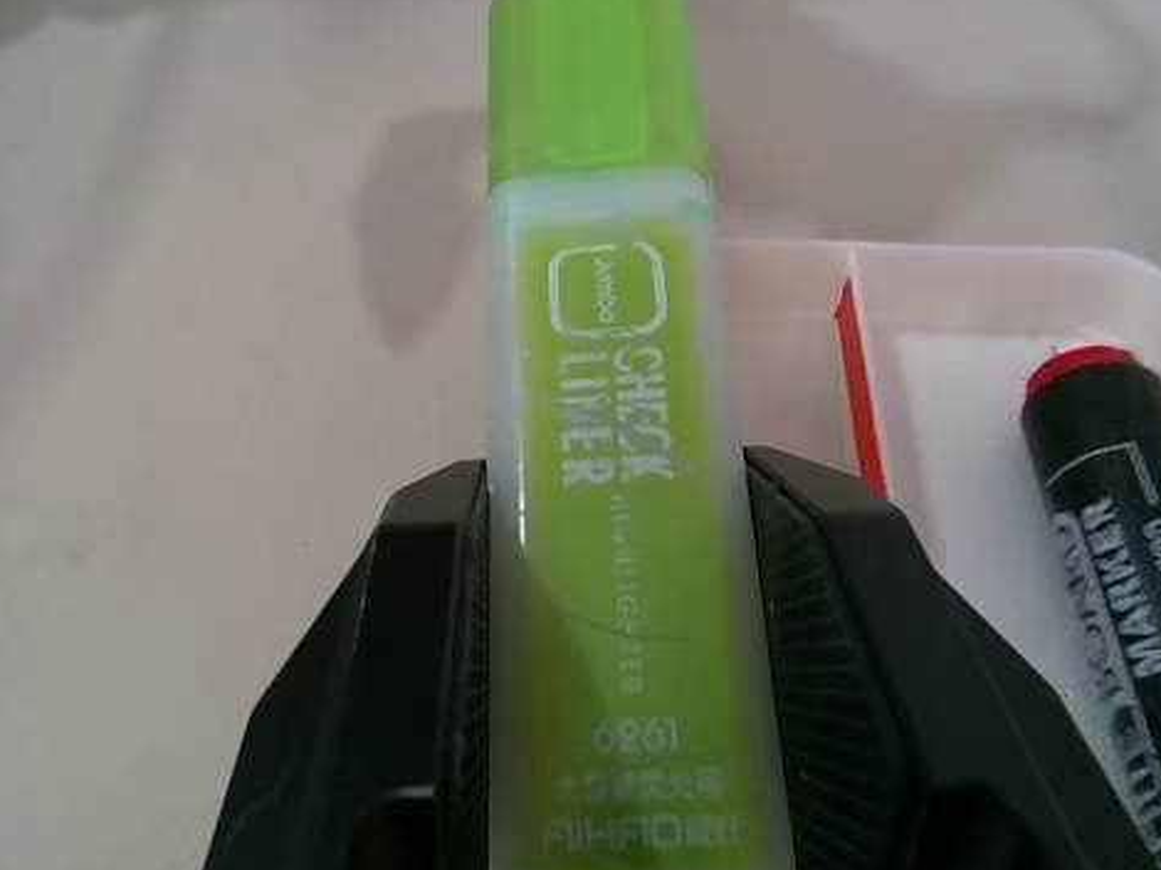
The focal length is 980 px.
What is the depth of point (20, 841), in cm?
12.4
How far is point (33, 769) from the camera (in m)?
0.130
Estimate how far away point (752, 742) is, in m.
0.079
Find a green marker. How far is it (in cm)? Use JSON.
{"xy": [641, 858], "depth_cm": 7.6}
